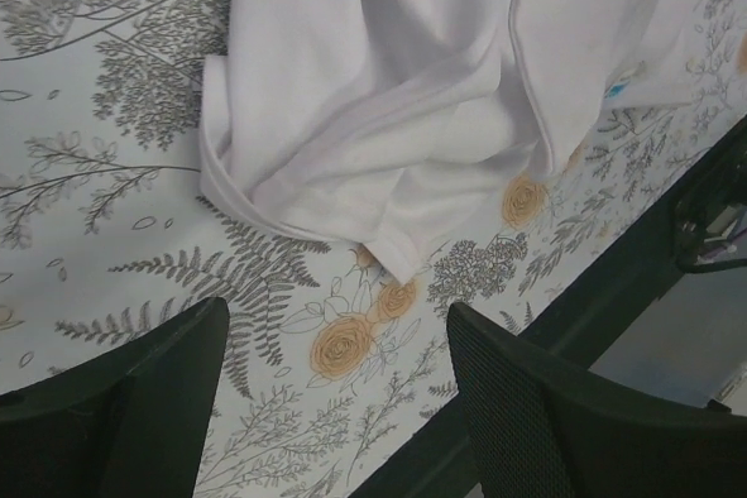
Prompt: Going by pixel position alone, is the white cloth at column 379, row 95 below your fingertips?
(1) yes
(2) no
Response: (2) no

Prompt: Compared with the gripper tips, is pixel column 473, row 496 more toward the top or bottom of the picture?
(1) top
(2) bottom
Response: (2) bottom

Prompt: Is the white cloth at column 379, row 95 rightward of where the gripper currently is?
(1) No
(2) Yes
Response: (2) Yes

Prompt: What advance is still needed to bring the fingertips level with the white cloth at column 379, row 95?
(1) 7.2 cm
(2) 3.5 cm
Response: (1) 7.2 cm

